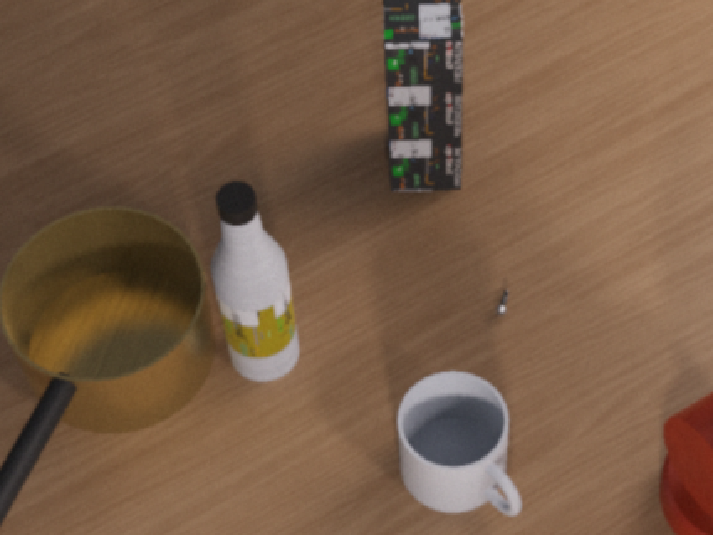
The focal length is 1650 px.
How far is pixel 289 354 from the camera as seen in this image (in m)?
1.403

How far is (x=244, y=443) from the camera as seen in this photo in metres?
1.387

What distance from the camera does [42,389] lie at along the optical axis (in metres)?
1.365

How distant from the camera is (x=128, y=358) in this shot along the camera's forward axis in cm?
143.3

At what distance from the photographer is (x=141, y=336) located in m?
1.444

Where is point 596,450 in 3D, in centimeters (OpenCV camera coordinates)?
(20.0, 15.2, 136.7)

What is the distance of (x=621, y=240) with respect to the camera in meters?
1.479

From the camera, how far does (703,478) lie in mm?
1239

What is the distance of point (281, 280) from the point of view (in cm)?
131.2

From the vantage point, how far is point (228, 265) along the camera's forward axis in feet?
4.227

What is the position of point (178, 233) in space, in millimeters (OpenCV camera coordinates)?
(-149, -28, 1392)
